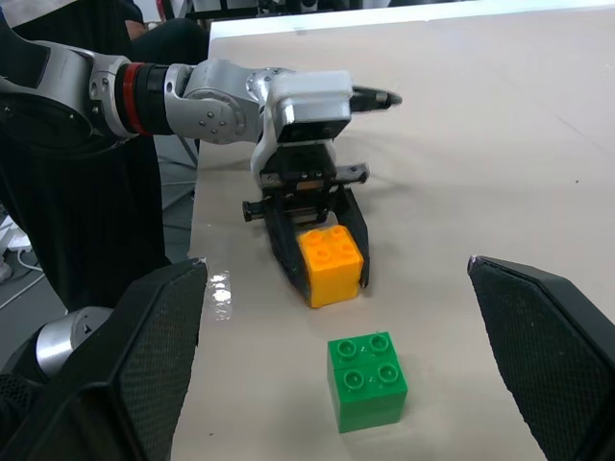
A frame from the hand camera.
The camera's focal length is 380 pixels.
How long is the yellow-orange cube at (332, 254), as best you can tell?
The estimate for the length of the yellow-orange cube at (332, 254) is 1.8 in.

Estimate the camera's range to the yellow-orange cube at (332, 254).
Looking through the camera, the yellow-orange cube at (332, 254) is about 8.7 in away.

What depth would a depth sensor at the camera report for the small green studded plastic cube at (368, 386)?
The camera sees the small green studded plastic cube at (368, 386) at a depth of 6.4 in.

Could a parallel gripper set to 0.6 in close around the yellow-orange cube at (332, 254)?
No.

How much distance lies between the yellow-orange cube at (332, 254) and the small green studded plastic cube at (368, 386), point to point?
The straight-line distance between the yellow-orange cube at (332, 254) and the small green studded plastic cube at (368, 386) is 3.1 in.

